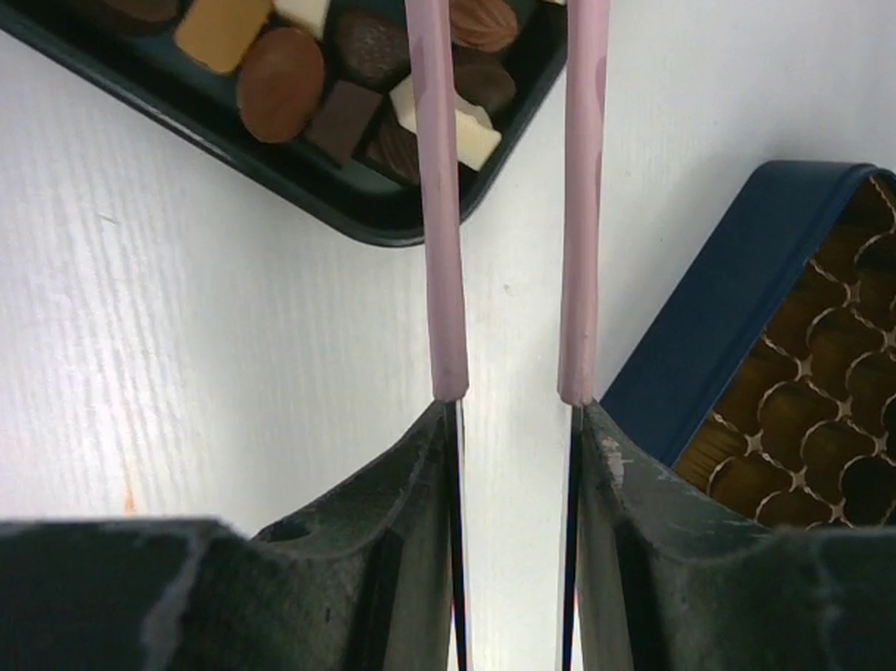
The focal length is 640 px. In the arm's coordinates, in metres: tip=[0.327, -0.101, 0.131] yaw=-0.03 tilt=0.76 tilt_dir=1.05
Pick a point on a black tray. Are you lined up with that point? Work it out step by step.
Black tray: pixel (139, 68)
Spot straight below the gripper: (393, 305)
Offset right in the picture ≈ -0.078 m
Offset up in the picture ≈ 0.084 m
Picture right, in the arm's axes = (cos(yaw), sin(yaw)) = (cos(-0.03), sin(-0.03)) = (1.000, -0.030)
Picture up, in the arm's axes = (-sin(yaw), cos(yaw)) = (0.030, 1.000)
Move = offset right × picture right + offset up × picture up = -0.078 × (1.000, -0.030) + 0.084 × (0.030, 1.000) = (-0.075, 0.086) m
New position = tip + move = (0.327, -0.101) + (-0.075, 0.086) = (0.252, -0.015) m
Distance to move = √((-0.075)² + 0.086²) = 0.114 m
Lined up (within 0.02 m)? 0.114 ≥ 0.02, so no
